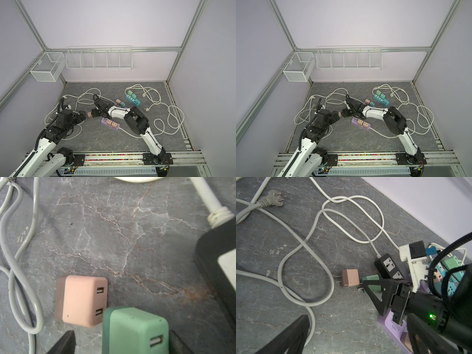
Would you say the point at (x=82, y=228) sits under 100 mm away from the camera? No
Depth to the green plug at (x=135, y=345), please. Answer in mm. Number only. 78
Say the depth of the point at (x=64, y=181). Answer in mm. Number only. 191
